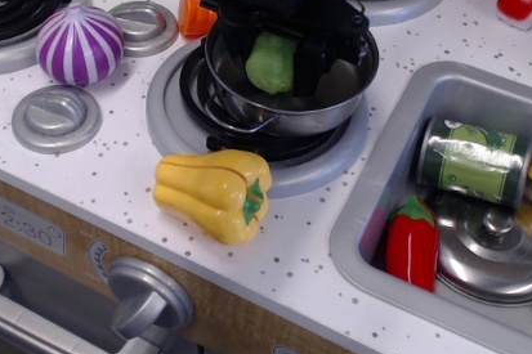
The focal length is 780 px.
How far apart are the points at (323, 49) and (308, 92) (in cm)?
4.0
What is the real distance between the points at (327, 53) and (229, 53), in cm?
6.5
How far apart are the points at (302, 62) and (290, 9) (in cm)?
3.5
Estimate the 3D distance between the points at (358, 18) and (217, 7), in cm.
8.1
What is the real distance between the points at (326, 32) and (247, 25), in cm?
5.6
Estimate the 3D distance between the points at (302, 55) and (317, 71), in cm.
1.3
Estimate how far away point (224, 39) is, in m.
0.452
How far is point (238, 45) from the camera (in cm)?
45.2
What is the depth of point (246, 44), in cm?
46.1
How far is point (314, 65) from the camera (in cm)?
42.1
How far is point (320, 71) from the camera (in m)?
0.425
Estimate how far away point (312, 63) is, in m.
0.421
